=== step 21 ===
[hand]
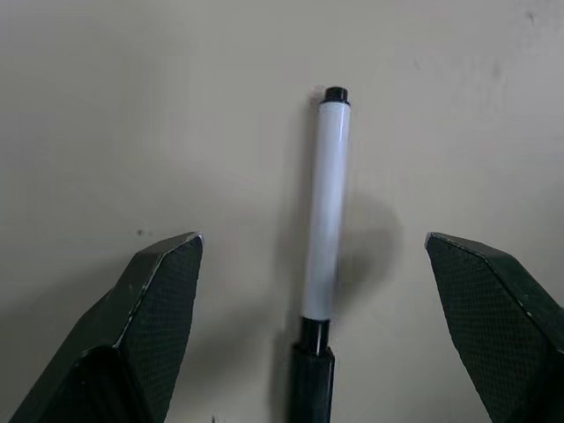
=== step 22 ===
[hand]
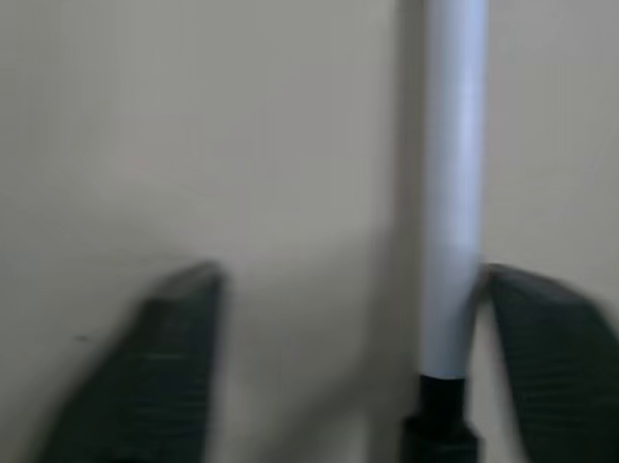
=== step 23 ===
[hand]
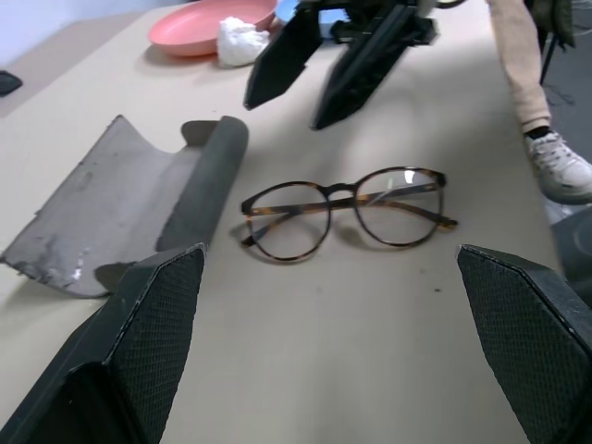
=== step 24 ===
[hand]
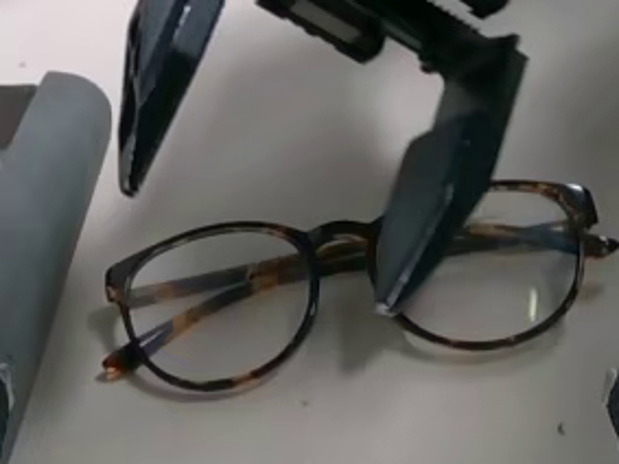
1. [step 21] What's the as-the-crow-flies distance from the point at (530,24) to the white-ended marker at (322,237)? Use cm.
11.8
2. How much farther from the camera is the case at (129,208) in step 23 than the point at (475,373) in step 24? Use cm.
7.8
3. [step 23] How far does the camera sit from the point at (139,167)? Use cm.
32.2
